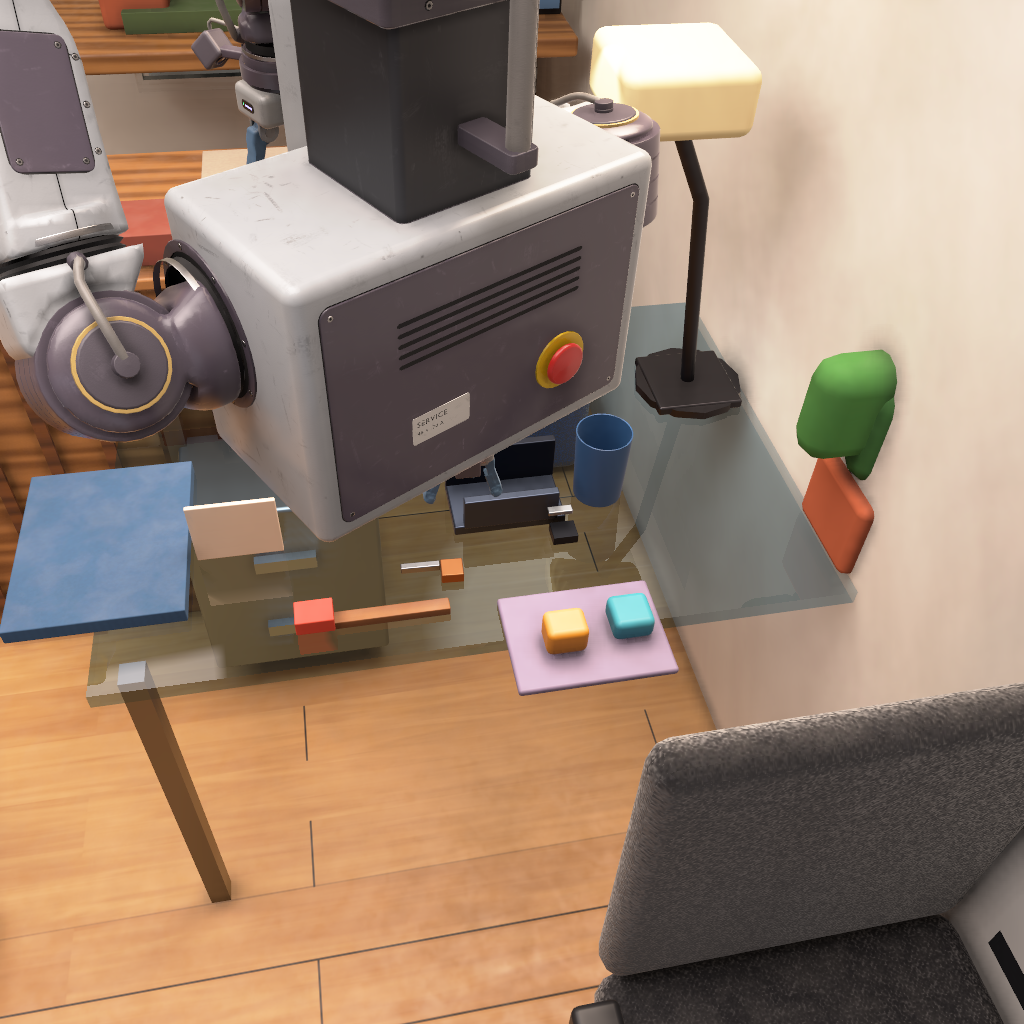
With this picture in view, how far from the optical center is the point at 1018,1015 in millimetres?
1222

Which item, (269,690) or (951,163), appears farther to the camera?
(269,690)

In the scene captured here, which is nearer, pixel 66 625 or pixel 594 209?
pixel 594 209

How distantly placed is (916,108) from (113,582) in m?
1.259

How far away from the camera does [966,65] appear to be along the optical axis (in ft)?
3.666

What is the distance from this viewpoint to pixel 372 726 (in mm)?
2163

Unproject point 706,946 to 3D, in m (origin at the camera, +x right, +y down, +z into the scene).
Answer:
(0.242, 0.541, 1.217)

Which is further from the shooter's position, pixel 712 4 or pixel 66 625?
pixel 712 4

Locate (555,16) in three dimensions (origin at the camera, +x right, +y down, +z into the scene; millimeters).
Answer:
(114, -1293, 2553)

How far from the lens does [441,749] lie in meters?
2.129

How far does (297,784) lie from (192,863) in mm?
251

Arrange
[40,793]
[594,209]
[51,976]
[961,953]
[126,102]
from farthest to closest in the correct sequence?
[126,102] > [40,793] > [51,976] > [961,953] > [594,209]

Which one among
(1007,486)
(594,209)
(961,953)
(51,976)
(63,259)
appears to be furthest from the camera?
(51,976)

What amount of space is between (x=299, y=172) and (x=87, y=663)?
1907mm

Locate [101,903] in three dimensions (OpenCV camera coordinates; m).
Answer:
(-0.784, 0.748, 1.868)

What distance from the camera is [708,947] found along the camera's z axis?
1221mm

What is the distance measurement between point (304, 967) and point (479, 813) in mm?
443

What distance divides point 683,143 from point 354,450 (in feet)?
3.441

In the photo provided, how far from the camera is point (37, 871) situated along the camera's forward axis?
1.907 metres

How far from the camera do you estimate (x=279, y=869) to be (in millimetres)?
1928

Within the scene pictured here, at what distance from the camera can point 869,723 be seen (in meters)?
0.943

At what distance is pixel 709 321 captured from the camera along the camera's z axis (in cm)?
196.0

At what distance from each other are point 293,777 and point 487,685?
47.3 cm
